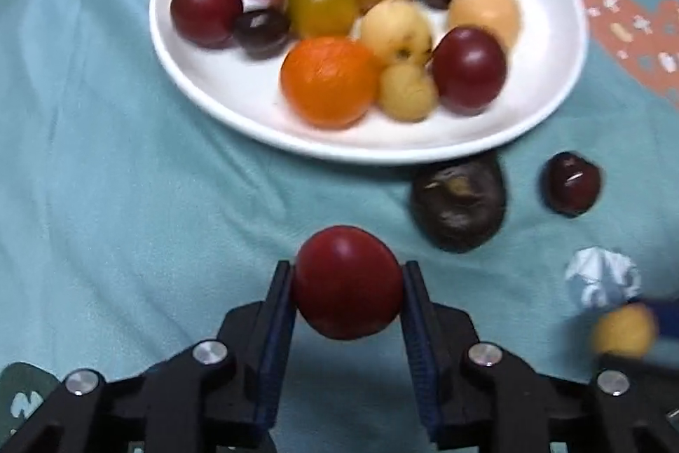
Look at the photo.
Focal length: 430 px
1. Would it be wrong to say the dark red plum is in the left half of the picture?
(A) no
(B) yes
B
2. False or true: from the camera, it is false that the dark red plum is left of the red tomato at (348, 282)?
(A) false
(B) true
B
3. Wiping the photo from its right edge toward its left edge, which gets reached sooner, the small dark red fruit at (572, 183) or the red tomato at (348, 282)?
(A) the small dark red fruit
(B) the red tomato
A
